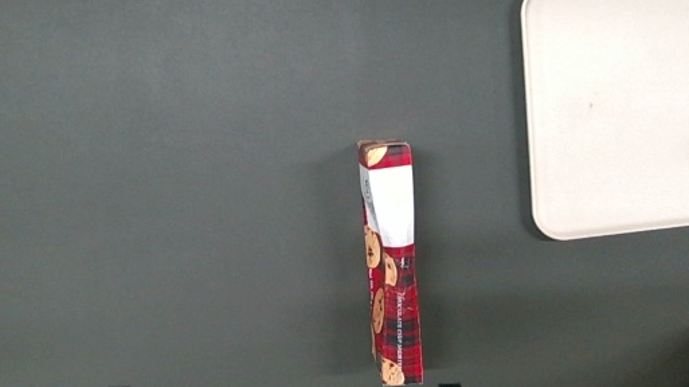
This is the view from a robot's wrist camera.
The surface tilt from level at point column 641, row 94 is 0 deg.
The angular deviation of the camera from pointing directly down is 8 deg.
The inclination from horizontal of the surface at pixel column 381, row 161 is 9 deg.
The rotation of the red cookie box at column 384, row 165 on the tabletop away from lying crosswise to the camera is 85 deg.
